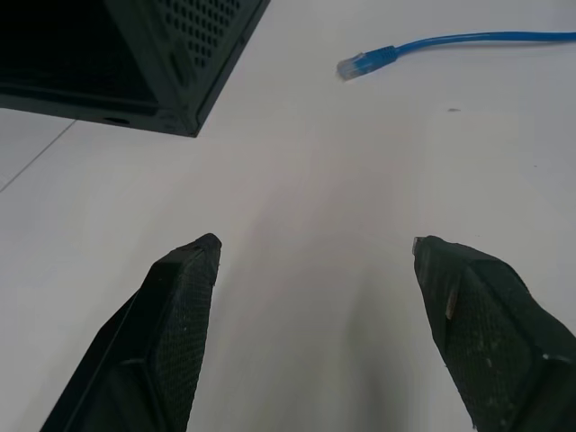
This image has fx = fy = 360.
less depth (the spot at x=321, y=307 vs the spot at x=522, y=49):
The spot at x=321, y=307.
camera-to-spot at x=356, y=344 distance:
0.138 metres.
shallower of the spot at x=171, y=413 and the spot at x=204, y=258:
The spot at x=171, y=413.
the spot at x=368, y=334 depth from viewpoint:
0.140 metres.
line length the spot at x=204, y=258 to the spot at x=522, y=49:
0.242 metres.
